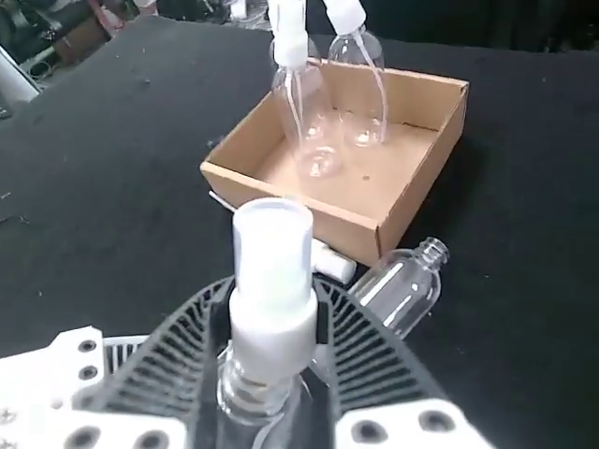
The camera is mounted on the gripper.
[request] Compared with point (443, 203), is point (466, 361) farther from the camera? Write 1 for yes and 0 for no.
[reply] 0
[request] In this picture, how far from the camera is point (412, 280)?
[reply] 23.8cm.
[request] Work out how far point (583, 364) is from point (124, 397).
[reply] 23.1cm.
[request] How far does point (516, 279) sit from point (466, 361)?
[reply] 5.9cm.
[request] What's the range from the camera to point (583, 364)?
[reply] 21.9cm.
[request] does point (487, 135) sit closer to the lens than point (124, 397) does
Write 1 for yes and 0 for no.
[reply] 0
